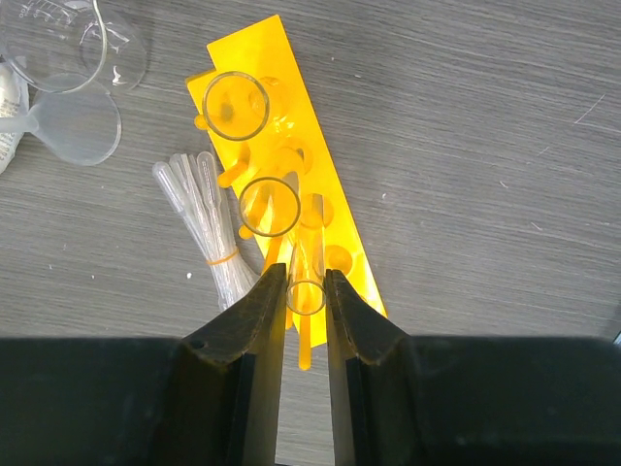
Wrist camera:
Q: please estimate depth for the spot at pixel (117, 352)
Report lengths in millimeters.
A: 33 millimeters
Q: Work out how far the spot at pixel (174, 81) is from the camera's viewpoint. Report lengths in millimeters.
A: 271 millimeters
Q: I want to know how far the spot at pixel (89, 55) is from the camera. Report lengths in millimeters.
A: 263 millimeters
